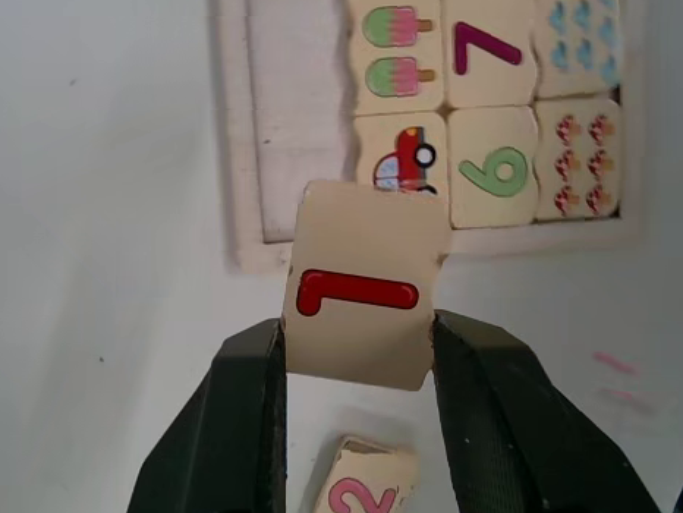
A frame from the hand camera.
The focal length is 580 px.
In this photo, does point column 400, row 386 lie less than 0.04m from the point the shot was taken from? nope
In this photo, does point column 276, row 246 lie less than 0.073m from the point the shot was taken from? nope
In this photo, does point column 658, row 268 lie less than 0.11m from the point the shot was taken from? nope
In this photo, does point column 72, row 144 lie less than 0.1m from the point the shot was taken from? nope
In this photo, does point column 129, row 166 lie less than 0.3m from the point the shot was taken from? yep
